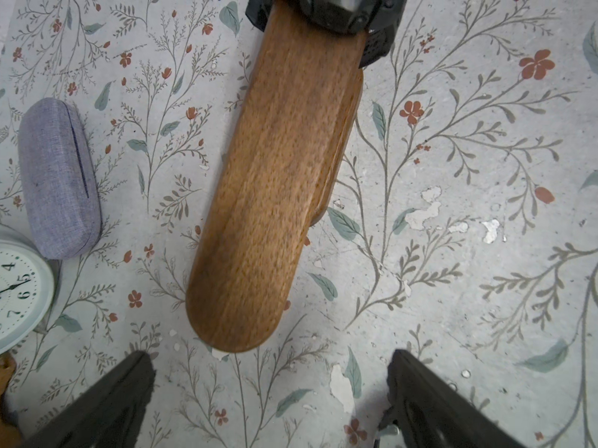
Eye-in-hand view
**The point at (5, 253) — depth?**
Maybe 18.6 cm.

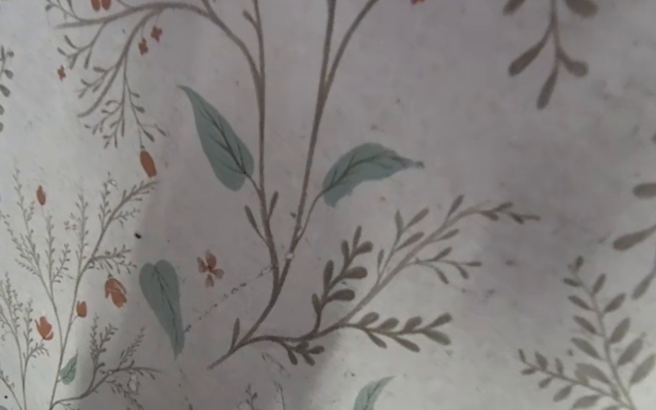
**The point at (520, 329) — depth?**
Maybe 13.1 cm.

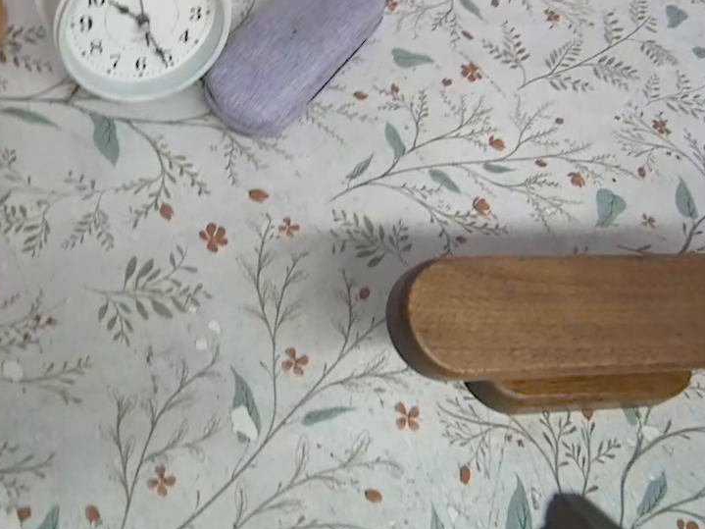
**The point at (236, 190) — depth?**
Maybe 37.8 cm.

